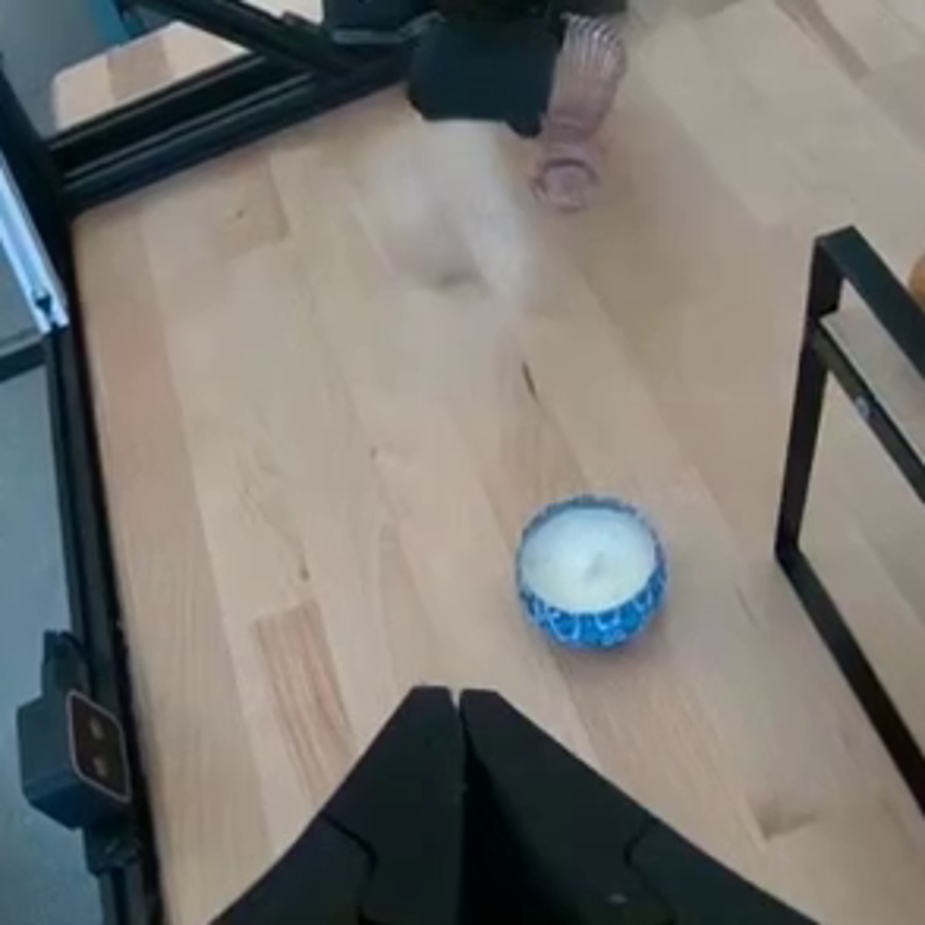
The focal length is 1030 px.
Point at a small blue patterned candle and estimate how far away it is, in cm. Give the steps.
Pixel: (593, 555)
Edge pixels: (517, 572), (665, 572)
Apparent size = 665 - 517 = 148 px
Physical size ~ 6.0 cm
Distance = focal length * physical size / apparent size = 1030 * 6.0 / 148 = 41.8 cm
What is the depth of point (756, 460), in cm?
46.7
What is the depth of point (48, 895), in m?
1.353
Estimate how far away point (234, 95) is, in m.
0.699
